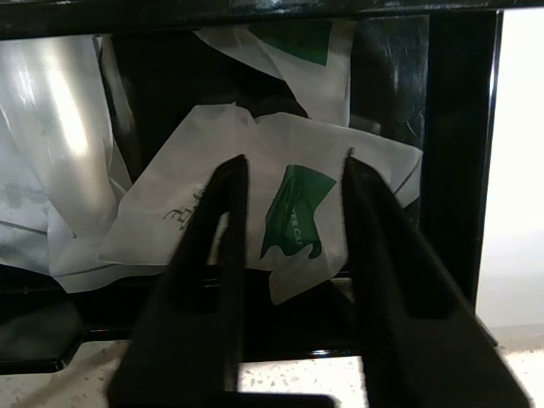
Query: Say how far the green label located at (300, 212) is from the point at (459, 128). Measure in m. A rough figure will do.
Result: 0.05 metres
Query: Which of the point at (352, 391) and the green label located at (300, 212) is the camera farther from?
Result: The point at (352, 391)
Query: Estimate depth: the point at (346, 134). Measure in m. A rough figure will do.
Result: 0.15 metres
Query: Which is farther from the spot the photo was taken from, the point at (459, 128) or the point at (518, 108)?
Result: The point at (518, 108)
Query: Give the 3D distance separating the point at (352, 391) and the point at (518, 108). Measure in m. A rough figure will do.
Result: 0.21 metres
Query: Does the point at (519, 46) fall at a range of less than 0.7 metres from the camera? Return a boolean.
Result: True
